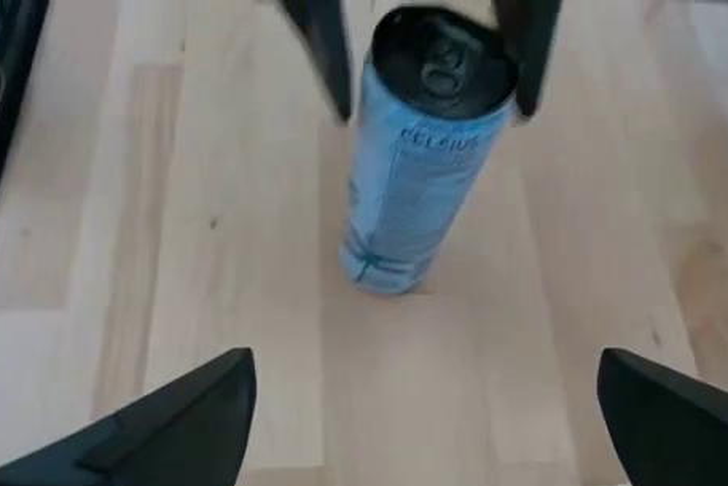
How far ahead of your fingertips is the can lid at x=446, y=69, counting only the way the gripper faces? Approximately 93 mm.
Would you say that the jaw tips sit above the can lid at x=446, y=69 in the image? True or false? False.
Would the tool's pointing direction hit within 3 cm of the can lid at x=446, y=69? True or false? False
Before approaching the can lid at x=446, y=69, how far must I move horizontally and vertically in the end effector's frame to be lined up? Right by 10 mm, up by 63 mm.
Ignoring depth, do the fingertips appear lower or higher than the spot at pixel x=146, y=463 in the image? Higher.
